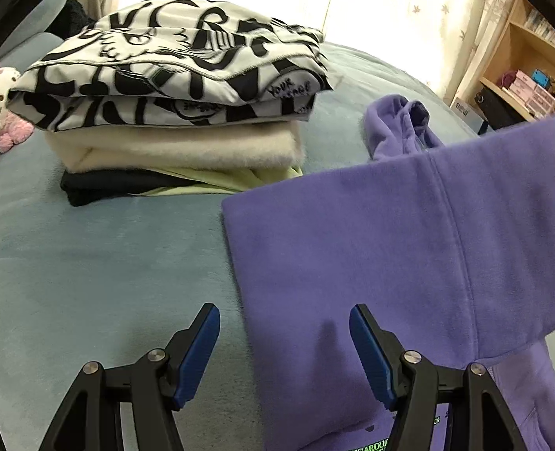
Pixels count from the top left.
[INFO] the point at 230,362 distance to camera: 14.2 centimeters
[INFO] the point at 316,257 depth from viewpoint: 16.6 centimeters
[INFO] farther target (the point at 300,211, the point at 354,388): the point at 300,211
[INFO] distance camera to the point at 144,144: 18.3 centimeters
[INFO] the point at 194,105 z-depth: 17.0 centimeters
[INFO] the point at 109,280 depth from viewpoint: 15.8 centimeters
